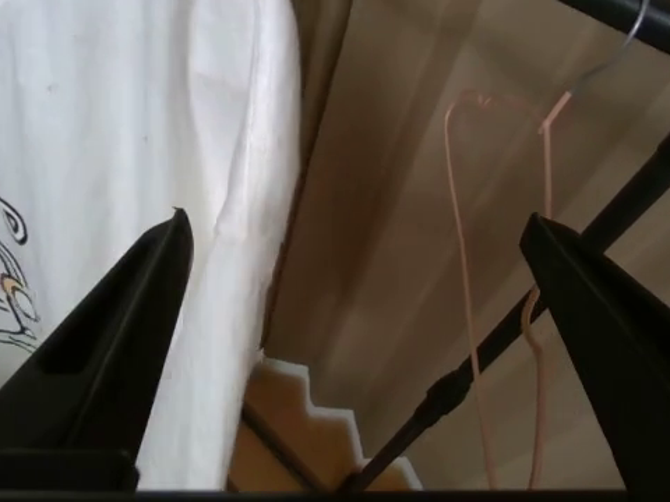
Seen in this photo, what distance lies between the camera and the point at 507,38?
52.5 cm

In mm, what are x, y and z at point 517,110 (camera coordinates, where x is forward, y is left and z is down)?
(588, -239, -184)

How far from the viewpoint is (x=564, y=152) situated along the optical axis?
0.550 m

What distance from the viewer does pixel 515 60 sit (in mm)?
535

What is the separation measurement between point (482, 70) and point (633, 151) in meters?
0.198

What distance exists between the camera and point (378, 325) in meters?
0.985

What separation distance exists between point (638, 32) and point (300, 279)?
0.879 metres

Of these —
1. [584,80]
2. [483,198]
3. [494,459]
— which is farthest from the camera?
[494,459]

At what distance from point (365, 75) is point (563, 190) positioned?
0.340 m

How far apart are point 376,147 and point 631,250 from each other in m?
0.417

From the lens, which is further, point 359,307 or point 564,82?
point 359,307

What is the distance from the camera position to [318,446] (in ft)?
4.012

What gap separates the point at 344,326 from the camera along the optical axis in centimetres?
102.0

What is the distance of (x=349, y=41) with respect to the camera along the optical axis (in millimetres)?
671

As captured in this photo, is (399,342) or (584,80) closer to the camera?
(584,80)

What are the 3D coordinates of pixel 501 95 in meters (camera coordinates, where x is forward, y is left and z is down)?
(0.567, -0.211, -0.197)

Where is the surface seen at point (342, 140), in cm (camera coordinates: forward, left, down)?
(78.8, -1.3, -19.5)

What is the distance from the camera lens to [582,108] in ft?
1.687

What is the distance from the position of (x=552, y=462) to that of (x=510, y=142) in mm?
570

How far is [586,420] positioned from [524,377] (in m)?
0.124

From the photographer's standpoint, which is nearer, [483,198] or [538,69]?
[538,69]

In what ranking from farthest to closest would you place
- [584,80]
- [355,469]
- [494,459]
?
1. [355,469]
2. [494,459]
3. [584,80]

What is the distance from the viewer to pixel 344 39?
67.5 cm
